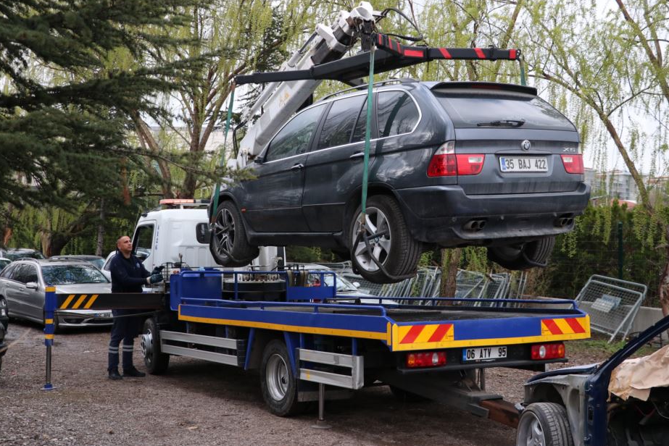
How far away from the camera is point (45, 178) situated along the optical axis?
501 centimetres

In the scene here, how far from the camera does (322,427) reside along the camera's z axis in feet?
23.4

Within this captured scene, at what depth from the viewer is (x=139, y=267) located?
1012 centimetres

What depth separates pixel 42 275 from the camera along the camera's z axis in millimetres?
15215

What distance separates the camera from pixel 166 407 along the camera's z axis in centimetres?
806

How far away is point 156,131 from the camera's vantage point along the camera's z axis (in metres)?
20.5

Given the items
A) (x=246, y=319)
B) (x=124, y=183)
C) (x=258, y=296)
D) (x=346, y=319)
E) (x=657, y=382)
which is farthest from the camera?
(x=258, y=296)

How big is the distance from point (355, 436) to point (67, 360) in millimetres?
6149

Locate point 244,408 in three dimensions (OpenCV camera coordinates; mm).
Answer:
(-931, 1925, 8044)

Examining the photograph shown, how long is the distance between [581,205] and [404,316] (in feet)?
6.40

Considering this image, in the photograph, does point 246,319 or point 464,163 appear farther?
point 246,319

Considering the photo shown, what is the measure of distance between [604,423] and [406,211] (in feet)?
7.02

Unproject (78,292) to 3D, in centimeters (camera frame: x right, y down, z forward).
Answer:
(-481, 130, 1464)

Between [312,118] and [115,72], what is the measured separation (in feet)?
7.57

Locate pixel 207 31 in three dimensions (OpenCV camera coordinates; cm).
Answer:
(-265, -401, 1618)

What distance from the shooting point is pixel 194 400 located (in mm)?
8520

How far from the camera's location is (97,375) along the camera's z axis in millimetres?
10032

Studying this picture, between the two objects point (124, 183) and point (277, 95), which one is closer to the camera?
point (124, 183)

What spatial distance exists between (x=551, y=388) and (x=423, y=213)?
1563 millimetres

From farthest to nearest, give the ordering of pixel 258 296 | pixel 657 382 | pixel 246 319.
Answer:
1. pixel 258 296
2. pixel 246 319
3. pixel 657 382

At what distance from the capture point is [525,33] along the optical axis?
10.9 m

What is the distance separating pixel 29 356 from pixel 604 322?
29.7 ft

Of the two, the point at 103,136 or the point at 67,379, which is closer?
the point at 103,136
